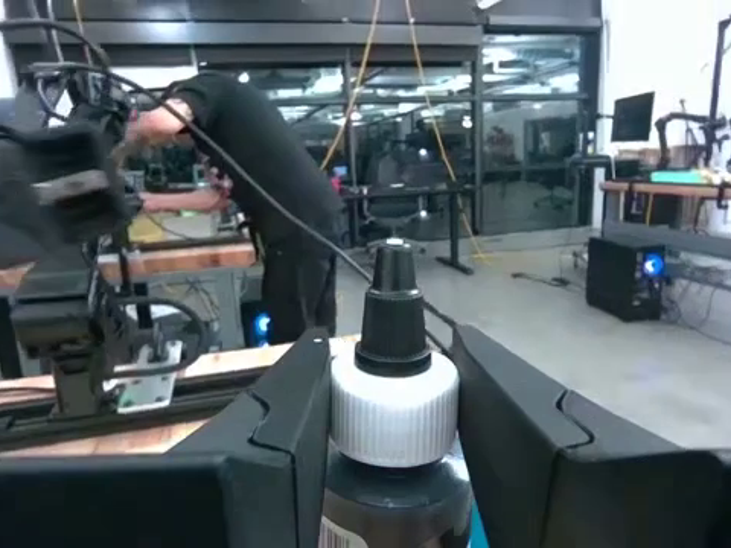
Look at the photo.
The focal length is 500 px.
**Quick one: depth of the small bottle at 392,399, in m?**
0.090 m

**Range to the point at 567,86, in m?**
5.243 m

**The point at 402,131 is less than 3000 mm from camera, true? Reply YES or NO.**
NO

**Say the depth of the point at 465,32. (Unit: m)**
4.734 m

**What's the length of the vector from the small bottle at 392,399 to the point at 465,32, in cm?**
528.9 cm

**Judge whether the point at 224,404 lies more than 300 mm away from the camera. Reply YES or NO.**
YES

